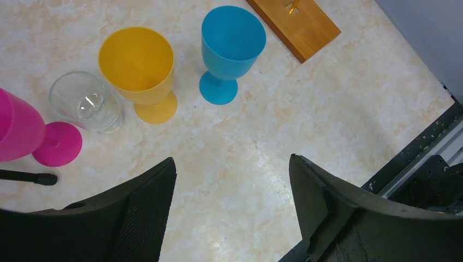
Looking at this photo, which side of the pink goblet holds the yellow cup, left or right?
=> right
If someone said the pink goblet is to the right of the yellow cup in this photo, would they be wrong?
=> yes
